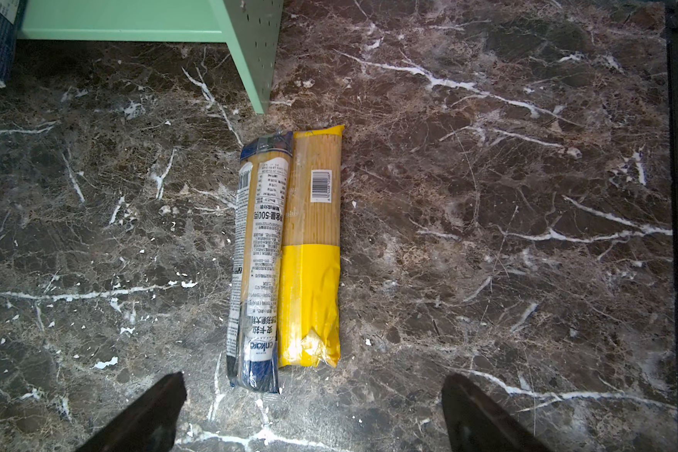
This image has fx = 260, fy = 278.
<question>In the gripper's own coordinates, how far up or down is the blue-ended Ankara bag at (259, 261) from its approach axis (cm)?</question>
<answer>6.0 centimetres down</answer>
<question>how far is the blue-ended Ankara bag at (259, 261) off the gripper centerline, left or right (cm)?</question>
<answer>5.4 centimetres to the left</answer>
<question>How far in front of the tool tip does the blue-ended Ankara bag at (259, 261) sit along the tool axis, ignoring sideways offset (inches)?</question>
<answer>approx. 7.1 inches</answer>
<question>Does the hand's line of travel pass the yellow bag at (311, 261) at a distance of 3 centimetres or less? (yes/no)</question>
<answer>no</answer>
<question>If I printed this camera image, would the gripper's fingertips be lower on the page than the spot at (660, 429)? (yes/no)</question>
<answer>no</answer>
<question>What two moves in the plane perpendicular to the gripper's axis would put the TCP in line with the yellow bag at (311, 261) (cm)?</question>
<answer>0.3 centimetres to the right; 6.3 centimetres down</answer>
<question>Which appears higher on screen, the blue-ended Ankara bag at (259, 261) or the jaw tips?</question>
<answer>the blue-ended Ankara bag at (259, 261)</answer>
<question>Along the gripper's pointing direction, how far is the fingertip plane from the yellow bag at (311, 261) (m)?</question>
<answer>approx. 0.186 metres</answer>
